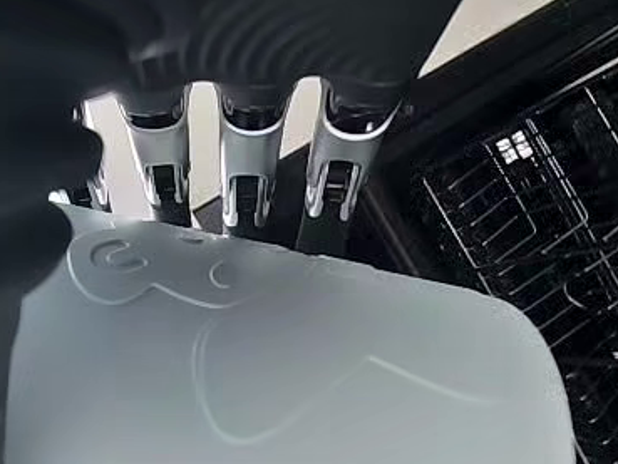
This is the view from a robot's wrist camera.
Camera-to-spot at pixel (39,299) range? Roughly is fine.
10 cm

I want to know how far the spot at pixel (14,282) is from the camera. Roughly is fine.
6 cm

Distance between the spot at pixel (96,213) and the spot at pixel (600,330) please
Roughly is fine.
47 cm

More than 62 cm between the camera and the spot at pixel (600,330)? True or false?
false

For this image, determine the depth of the spot at pixel (607,454). Roughly is fine.
48 cm

How much distance separates the camera from the spot at pixel (96,213)? Roughly is fine.
11 cm

Distance of the spot at pixel (350,372) from the lens? Roughly is fine.
11 cm

